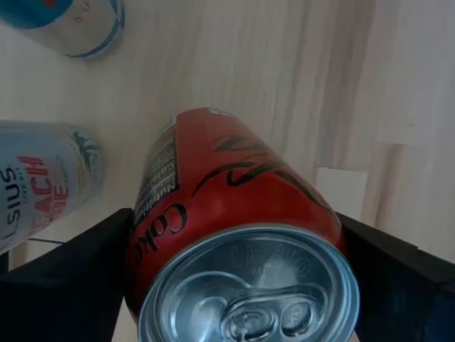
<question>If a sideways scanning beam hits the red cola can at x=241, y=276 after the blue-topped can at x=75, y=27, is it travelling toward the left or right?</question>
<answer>Right</answer>
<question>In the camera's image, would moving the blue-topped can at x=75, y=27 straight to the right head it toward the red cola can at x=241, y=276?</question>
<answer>Yes</answer>
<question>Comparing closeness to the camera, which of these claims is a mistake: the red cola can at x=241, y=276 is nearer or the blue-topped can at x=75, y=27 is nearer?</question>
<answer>The blue-topped can is nearer</answer>
